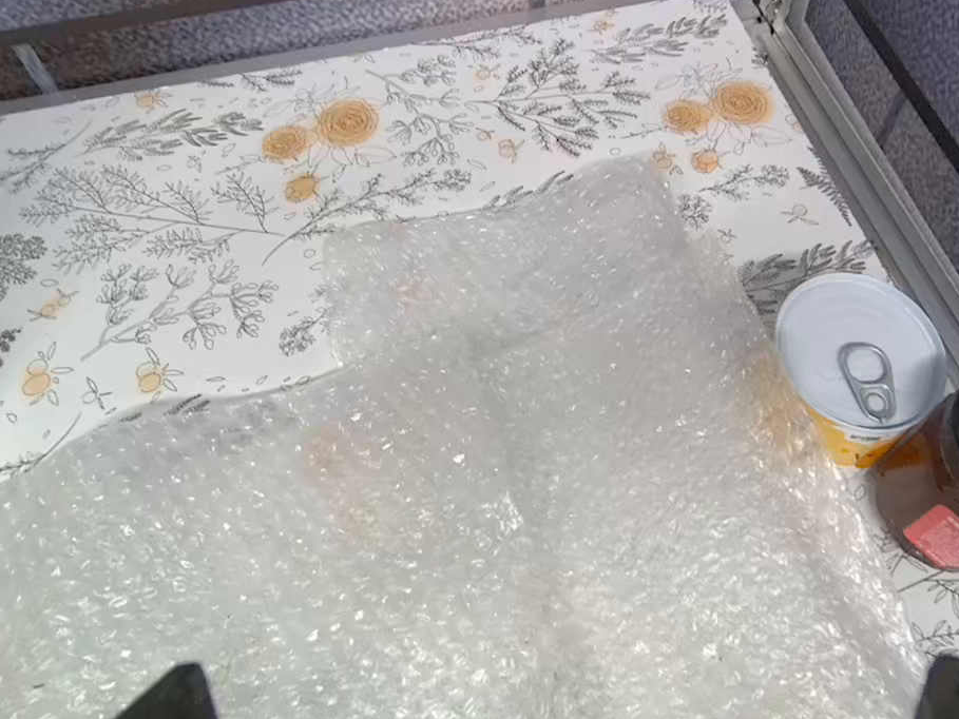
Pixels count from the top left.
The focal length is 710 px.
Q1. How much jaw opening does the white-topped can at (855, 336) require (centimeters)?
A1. 7.2 centimeters

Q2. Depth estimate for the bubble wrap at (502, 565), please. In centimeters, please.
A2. 30.9 centimeters

